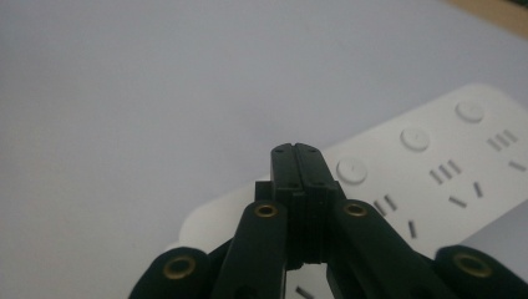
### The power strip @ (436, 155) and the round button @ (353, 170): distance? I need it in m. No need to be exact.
They're about 0.05 m apart.

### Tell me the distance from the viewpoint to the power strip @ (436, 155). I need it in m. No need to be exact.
The power strip @ (436, 155) sits about 0.14 m away.

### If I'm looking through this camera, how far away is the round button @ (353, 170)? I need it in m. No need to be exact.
Maybe 0.13 m.

